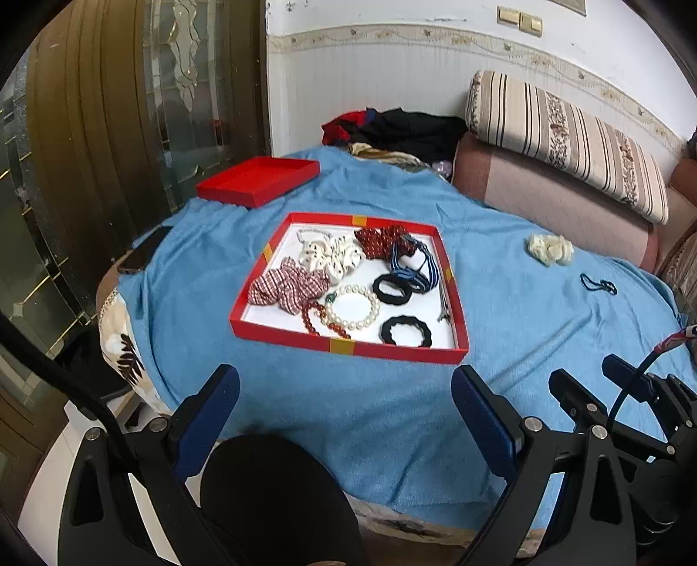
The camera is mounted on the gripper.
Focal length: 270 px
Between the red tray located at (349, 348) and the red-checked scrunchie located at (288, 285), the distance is 0.10 metres.
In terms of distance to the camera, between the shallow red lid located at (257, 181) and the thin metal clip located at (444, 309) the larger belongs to the shallow red lid.
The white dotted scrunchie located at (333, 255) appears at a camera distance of 0.35 metres.
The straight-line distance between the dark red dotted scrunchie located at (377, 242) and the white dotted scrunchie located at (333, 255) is 0.07 metres.
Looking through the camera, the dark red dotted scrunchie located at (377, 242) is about 0.38 metres away.
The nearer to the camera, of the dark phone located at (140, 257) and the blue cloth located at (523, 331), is the blue cloth.
